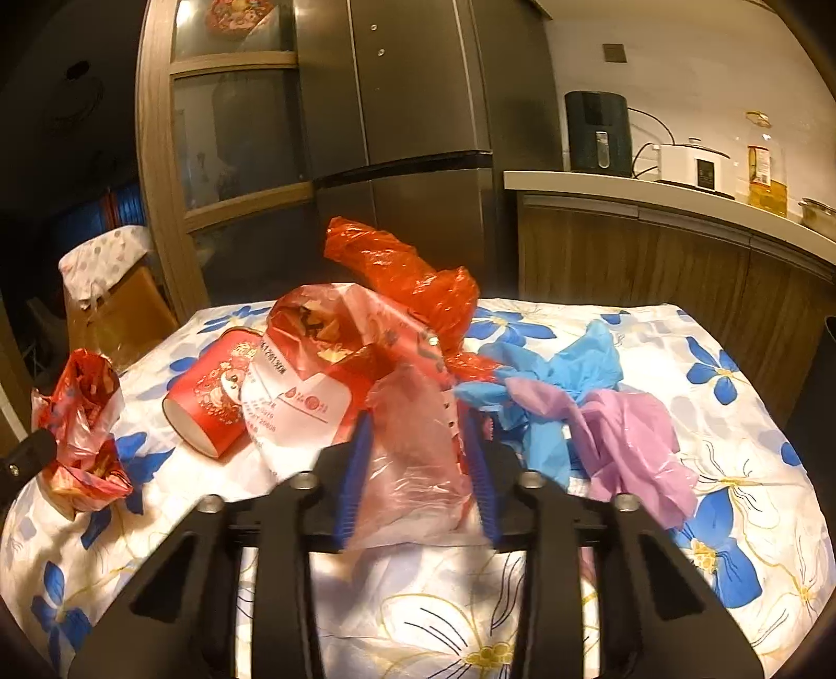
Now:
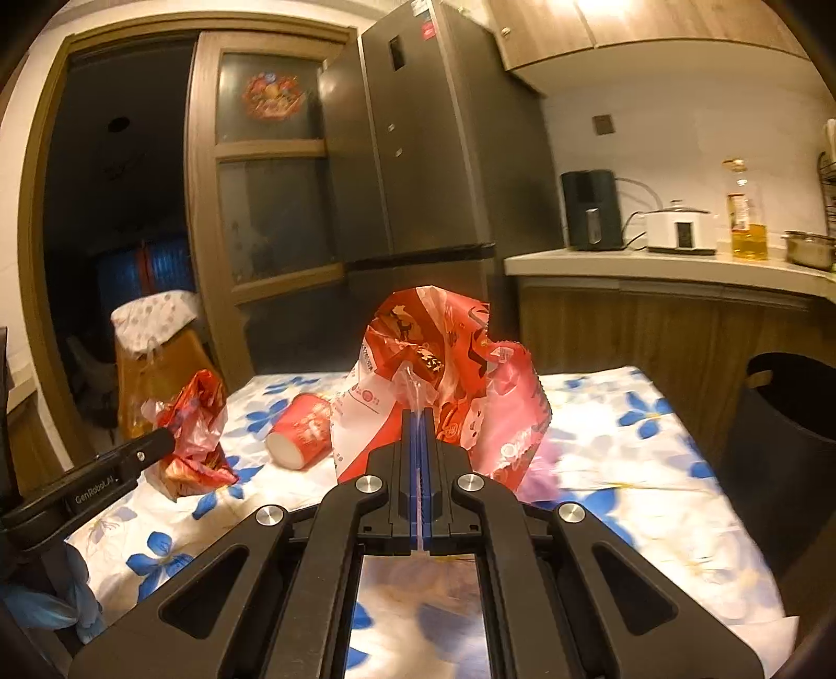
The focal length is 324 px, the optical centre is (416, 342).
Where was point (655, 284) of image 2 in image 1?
[680, 218]
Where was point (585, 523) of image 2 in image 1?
on the gripper
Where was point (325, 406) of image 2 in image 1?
[253, 346]
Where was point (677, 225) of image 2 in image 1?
[698, 162]
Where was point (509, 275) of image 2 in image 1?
[508, 189]
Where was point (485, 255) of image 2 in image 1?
[481, 164]
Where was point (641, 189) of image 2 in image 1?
[653, 122]
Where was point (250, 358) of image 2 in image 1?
[205, 289]
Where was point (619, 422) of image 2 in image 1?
[689, 377]
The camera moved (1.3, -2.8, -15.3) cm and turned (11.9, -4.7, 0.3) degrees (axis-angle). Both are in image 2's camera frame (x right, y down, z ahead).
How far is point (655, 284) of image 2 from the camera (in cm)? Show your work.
Same point in image 1: (680, 218)
Lens distortion: too large to triangulate
Depth ~ 63.7 cm
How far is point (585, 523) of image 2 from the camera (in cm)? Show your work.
Same point in image 1: it moves with the camera, so can't triangulate
Depth ~ 6.1 cm
